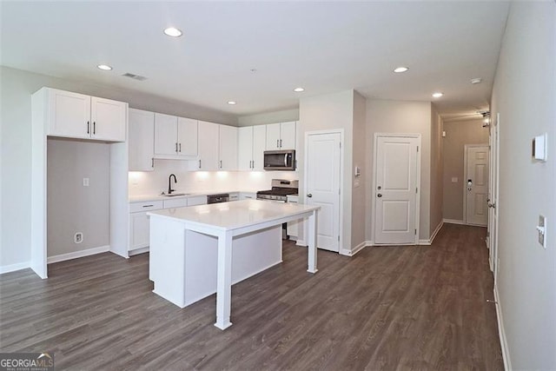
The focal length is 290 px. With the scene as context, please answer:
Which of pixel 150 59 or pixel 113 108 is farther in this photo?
pixel 113 108

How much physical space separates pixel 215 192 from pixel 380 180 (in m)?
3.12

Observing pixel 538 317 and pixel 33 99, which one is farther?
pixel 33 99

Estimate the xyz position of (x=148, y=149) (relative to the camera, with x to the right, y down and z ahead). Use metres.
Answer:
(-2.10, -0.58, 4.70)

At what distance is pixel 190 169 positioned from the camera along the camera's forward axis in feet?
18.5

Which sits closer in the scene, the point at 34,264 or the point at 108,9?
the point at 108,9

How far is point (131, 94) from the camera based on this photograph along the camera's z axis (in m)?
4.77

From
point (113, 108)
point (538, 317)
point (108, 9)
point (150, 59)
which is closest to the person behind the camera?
point (538, 317)

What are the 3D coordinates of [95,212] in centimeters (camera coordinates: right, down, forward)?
(-282, 42, 450)

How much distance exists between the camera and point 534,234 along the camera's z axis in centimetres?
143

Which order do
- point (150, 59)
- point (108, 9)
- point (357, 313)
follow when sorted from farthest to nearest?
point (150, 59), point (357, 313), point (108, 9)

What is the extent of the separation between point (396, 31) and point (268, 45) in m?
1.19

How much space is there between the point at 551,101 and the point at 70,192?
16.8 ft

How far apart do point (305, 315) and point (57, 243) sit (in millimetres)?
3663

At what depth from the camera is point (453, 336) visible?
93.0 inches

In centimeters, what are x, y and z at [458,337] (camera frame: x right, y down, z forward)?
(146, 123, 235)

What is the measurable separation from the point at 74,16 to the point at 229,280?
254cm

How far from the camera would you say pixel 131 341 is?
2.24m

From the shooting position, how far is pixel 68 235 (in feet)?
13.8

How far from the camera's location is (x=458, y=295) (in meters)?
3.12

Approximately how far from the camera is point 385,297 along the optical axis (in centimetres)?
307

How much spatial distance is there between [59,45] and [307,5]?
2537 mm

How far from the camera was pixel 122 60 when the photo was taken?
3.31 metres
